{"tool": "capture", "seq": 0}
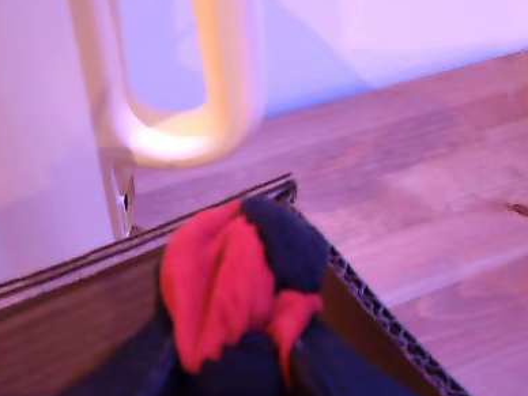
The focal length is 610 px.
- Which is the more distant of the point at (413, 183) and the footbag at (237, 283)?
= point at (413, 183)
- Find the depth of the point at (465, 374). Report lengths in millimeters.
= 348
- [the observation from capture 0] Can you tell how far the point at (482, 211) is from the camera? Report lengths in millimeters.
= 432
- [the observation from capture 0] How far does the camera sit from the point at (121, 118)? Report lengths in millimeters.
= 258
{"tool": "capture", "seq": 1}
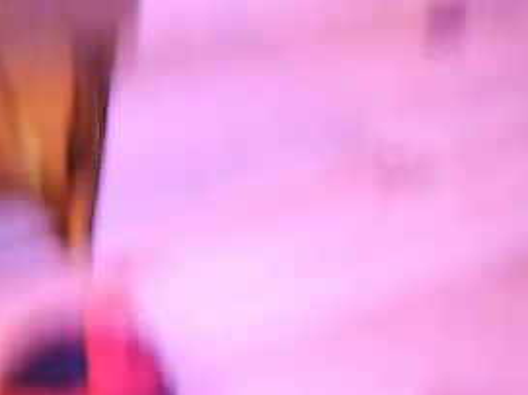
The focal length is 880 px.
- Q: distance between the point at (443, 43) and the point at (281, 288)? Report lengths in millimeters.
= 207
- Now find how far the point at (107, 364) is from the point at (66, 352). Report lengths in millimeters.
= 14
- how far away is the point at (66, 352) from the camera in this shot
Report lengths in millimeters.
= 286
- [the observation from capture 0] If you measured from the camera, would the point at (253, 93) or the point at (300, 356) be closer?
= point at (300, 356)
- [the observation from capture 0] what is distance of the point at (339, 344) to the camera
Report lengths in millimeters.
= 103
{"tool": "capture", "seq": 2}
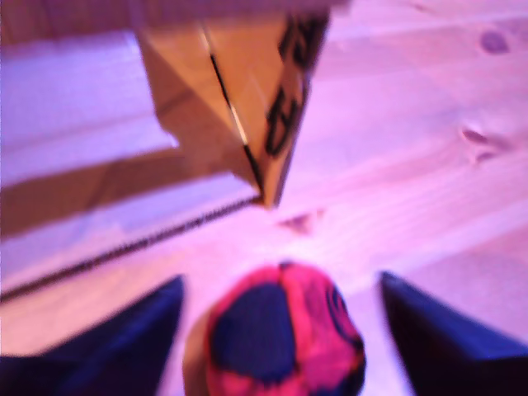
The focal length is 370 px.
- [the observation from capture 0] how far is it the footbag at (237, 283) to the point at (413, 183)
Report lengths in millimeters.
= 366
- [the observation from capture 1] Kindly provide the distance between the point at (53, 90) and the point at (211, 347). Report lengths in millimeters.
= 104
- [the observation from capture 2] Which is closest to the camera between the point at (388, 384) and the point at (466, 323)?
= point at (466, 323)
